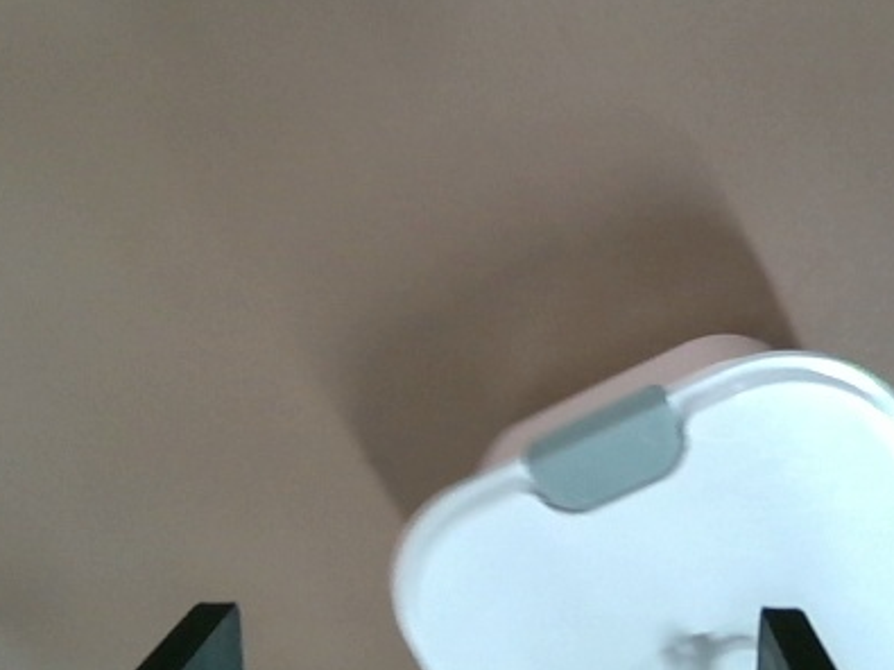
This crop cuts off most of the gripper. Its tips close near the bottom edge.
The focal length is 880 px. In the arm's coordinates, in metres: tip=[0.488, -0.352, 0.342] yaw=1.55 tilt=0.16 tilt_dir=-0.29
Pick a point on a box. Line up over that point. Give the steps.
Box: pixel (729, 562)
Going straight down, the gripper lands at: (562, 284)
Offset right in the image ≈ 0.075 m
Offset up in the image ≈ -0.086 m
Image right, in the arm's axes = (cos(yaw), sin(yaw)) = (cos(1.55), sin(1.55)) = (0.021, 1.000)
Image up, in the arm's axes = (-sin(yaw), cos(yaw)) = (-1.000, 0.021)
Move = offset right × image right + offset up × image up = 0.075 × (0.021, 1.000) + (-0.086) × (-1.000, 0.021) = (0.088, 0.073) m
Target = tip + move = (0.488, -0.352) + (0.088, 0.073) = (0.576, -0.279) m
Length of the move = √(0.088² + 0.073²) = 0.114 m
Already lined up (within 0.02 m)? 0.114 ≥ 0.02, so no
